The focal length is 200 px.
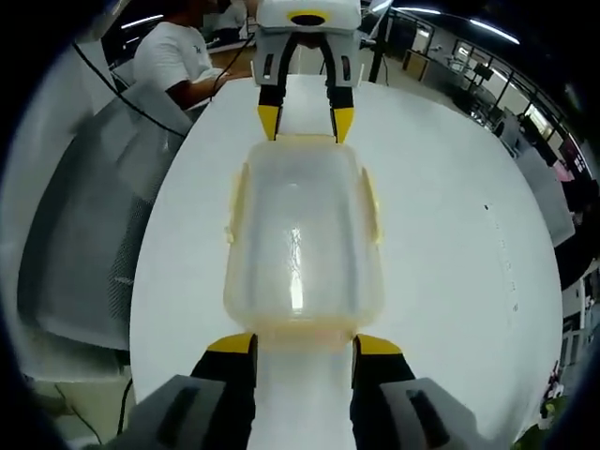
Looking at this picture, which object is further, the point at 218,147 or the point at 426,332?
the point at 218,147

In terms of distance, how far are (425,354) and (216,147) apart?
421 mm

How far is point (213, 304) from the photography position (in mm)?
184

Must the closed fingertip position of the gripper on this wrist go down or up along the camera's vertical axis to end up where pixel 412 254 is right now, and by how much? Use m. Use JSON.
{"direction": "up", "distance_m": 0.036}

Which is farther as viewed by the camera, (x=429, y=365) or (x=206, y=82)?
(x=206, y=82)

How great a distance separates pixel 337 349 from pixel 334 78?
257mm

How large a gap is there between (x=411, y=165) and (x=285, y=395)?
370 millimetres

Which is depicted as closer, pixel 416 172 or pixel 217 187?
pixel 217 187

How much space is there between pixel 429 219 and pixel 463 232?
74mm

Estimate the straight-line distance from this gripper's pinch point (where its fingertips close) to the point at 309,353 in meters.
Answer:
0.068

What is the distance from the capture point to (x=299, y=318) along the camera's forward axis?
152 mm

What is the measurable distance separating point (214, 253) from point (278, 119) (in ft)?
0.528

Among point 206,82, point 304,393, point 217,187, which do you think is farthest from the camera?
point 206,82

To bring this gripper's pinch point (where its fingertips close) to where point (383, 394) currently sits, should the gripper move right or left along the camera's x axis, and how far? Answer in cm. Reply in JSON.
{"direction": "right", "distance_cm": 1.6}

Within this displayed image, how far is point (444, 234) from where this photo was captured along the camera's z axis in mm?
228

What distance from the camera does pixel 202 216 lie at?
228 mm

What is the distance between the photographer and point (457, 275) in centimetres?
20.3

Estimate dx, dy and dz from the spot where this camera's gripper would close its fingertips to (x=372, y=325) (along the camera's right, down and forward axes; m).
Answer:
(0.062, 0.034, 0.052)

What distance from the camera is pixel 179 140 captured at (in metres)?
0.310

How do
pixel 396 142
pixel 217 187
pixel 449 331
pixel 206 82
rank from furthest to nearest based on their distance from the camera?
pixel 206 82
pixel 396 142
pixel 217 187
pixel 449 331

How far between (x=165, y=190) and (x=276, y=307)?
0.805 feet

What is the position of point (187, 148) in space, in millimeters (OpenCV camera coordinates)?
(-207, -164, 289)

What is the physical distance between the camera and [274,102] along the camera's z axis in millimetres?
157

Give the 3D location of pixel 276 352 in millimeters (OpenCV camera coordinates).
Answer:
(-24, 109, 166)

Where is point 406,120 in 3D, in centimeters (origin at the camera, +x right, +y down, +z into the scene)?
(25.2, -28.2, 36.0)

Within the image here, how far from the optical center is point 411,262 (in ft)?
0.689

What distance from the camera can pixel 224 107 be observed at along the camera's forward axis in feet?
1.164
